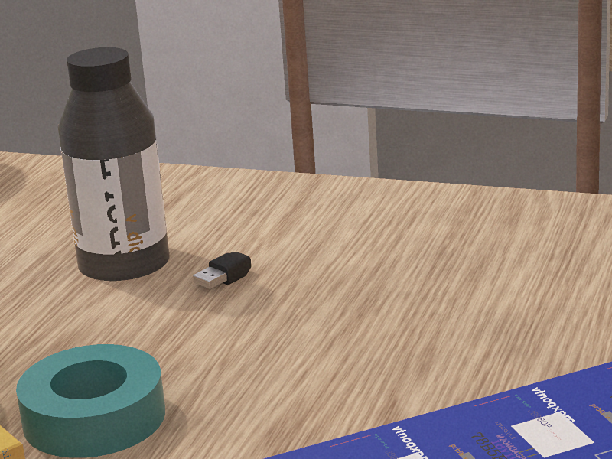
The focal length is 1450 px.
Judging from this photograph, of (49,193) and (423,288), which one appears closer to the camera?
(423,288)

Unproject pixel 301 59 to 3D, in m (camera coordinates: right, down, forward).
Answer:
(-0.006, -0.220, 1.875)

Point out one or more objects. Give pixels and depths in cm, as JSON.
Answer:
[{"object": "bottle", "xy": [112, 170], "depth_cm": 70.9}, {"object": "USB stick", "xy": [223, 270], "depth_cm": 71.8}]

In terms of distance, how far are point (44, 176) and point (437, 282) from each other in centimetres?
28.0

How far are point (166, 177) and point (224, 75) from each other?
87.21 inches

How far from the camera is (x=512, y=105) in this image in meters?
1.81

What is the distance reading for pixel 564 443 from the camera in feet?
1.82

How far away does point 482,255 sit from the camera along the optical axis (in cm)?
73.3

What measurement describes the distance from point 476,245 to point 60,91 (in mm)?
3241

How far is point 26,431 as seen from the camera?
598 mm

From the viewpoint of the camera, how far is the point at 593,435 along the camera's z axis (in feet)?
1.83

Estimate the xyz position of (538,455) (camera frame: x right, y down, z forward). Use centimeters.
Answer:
(8.8, 8.6, 54.9)

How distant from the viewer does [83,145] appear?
0.70 meters

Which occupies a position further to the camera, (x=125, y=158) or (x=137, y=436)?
(x=125, y=158)

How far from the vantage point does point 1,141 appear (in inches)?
139.74

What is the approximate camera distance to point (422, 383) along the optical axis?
62.2cm

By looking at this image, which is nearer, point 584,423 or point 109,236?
point 584,423

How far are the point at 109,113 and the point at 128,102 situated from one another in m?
0.01
